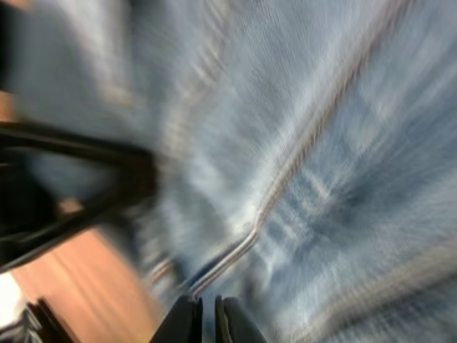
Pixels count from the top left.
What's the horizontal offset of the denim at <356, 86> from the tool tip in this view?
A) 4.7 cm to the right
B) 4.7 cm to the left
A) 4.7 cm to the right
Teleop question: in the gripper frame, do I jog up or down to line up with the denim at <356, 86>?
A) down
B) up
B) up
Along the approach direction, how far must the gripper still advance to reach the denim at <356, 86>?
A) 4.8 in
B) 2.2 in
B) 2.2 in
